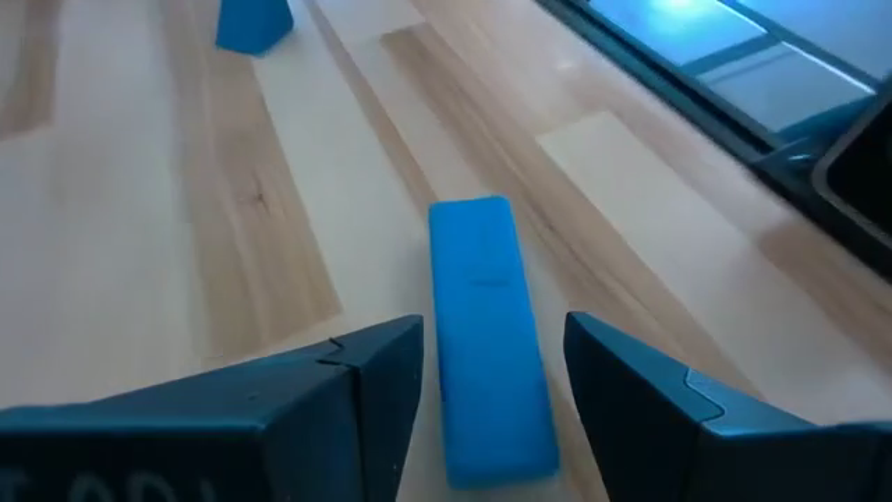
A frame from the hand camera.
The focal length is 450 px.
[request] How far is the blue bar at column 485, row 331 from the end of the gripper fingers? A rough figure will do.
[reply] 1 centimeter.
